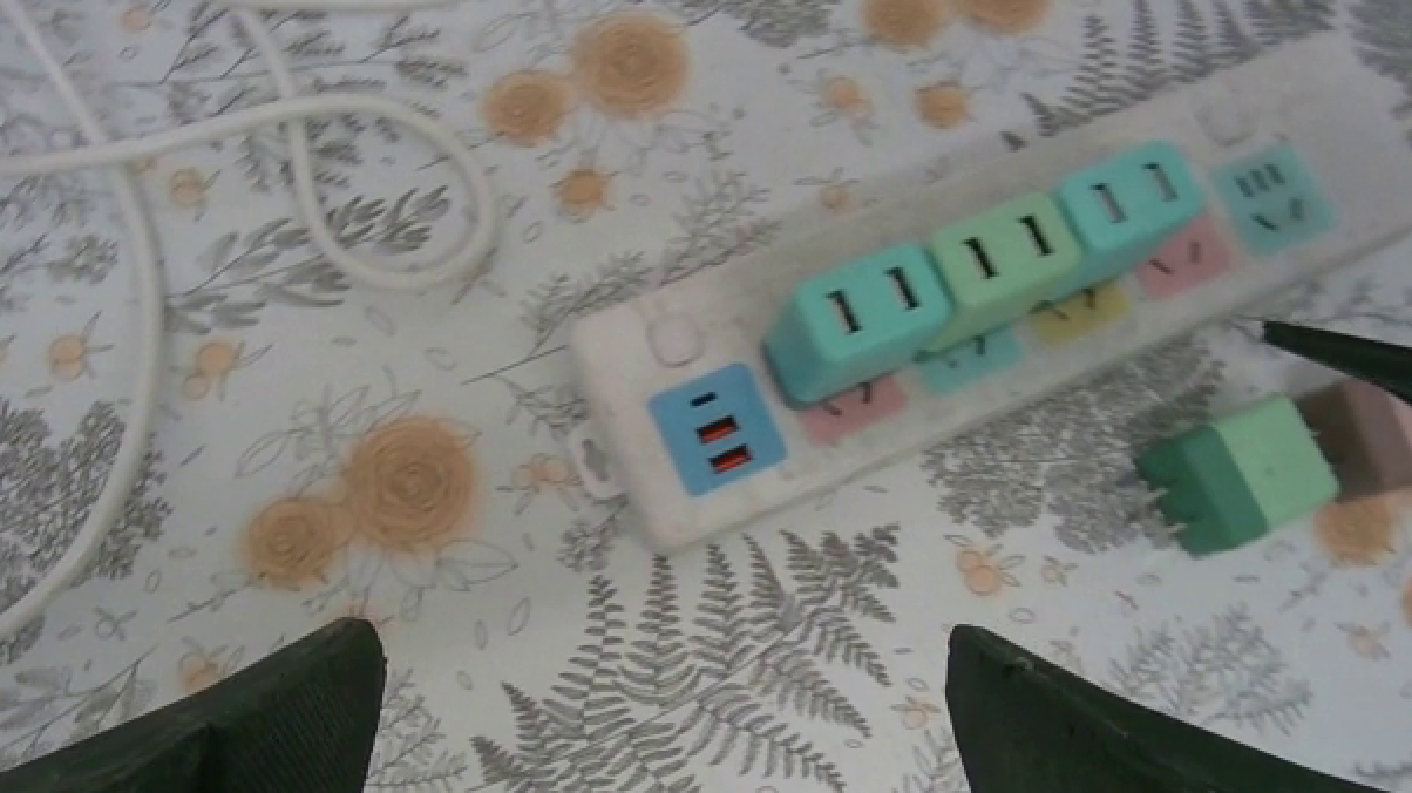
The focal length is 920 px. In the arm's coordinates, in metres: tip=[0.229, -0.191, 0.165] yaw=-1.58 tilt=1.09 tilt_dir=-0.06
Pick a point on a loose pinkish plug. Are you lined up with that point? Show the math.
Loose pinkish plug: pixel (1366, 442)
Going straight down, the gripper lands at: (616, 685)
Error right in the picture ≈ 0.248 m
Error up in the picture ≈ 0.080 m
Picture right, in the arm's axes = (cos(yaw), sin(yaw)) = (cos(-1.58), sin(-1.58)) = (-0.009, -1.000)
Picture up, in the arm's axes = (-sin(yaw), cos(yaw)) = (1.000, -0.009)
Move = error right × picture right + error up × picture up = 0.248 × (-0.009, -1.000) + 0.080 × (1.000, -0.009) = (0.078, -0.249) m
New position = tip + move = (0.229, -0.191) + (0.078, -0.249) = (0.307, -0.440) m
Length of the move = √(0.078² + (-0.249)²) = 0.261 m
Lined up (within 0.02 m)? 0.261 ≥ 0.02, so no
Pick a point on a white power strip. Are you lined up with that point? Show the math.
White power strip: pixel (620, 397)
Going straight down, the gripper lands at: (616, 685)
Error right in the picture ≈ -0.002 m
Error up in the picture ≈ 0.085 m
Picture right, in the arm's axes = (cos(yaw), sin(yaw)) = (cos(-1.58), sin(-1.58)) = (-0.009, -1.000)
Picture up, in the arm's axes = (-sin(yaw), cos(yaw)) = (1.000, -0.009)
Move = error right × picture right + error up × picture up = -0.002 × (-0.009, -1.000) + 0.085 × (1.000, -0.009) = (0.085, 0.001) m
New position = tip + move = (0.229, -0.191) + (0.085, 0.001) = (0.314, -0.190) m
Length of the move = √(0.085² + 0.001²) = 0.085 m
Lined up (within 0.02 m)? 0.085 ≥ 0.02, so no
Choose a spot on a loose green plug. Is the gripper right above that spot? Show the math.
Loose green plug: pixel (1230, 477)
Going straight down, the gripper lands at: (616, 685)
Error right in the picture ≈ 0.197 m
Error up in the picture ≈ 0.067 m
Picture right, in the arm's axes = (cos(yaw), sin(yaw)) = (cos(-1.58), sin(-1.58)) = (-0.009, -1.000)
Picture up, in the arm's axes = (-sin(yaw), cos(yaw)) = (1.000, -0.009)
Move = error right × picture right + error up × picture up = 0.197 × (-0.009, -1.000) + 0.067 × (1.000, -0.009) = (0.065, -0.198) m
New position = tip + move = (0.229, -0.191) + (0.065, -0.198) = (0.294, -0.389) m
Length of the move = √(0.065² + (-0.198)²) = 0.208 m
Lined up (within 0.02 m)? 0.208 ≥ 0.02, so no
